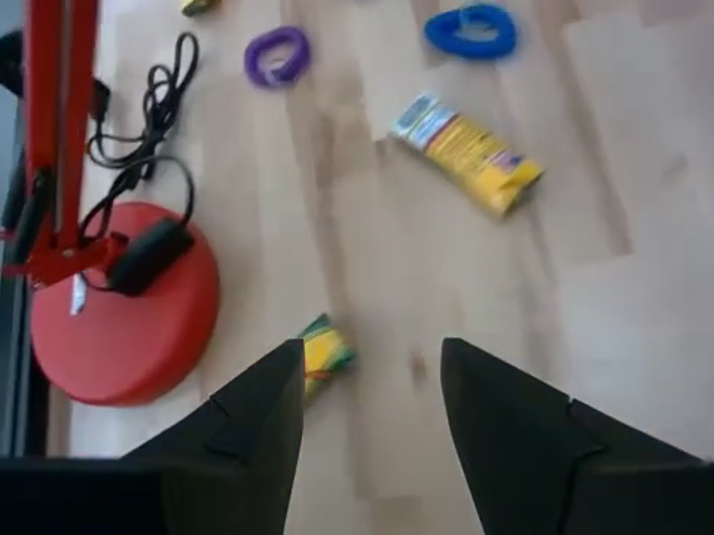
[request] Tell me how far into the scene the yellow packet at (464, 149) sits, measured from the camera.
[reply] 0.286m
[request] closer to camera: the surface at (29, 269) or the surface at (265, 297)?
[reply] The surface at (29, 269)
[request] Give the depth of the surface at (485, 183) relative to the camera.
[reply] 0.278m
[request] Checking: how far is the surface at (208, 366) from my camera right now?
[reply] 0.315m
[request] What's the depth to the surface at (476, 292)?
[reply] 0.281m
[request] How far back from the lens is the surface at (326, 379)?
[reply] 0.289m
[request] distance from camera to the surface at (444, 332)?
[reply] 0.280m
